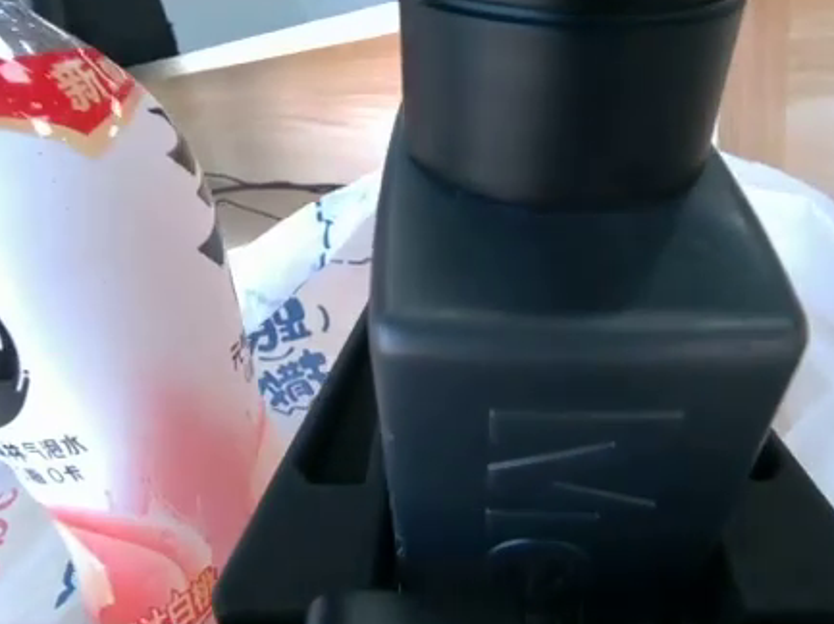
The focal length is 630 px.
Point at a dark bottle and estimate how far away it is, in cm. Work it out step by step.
Position in the image: (592, 328)
Edge pixels: (372, 287), (790, 287)
Size in the image = 790 − 372 = 418 px
Physical size ≈ 3.7 cm
Depth = focal length × physical size / size in the image = 630 × 3.7 / 418 = 5.6 cm
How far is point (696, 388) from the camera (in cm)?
5.4
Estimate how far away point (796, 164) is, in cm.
36.9
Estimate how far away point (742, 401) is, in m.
0.055
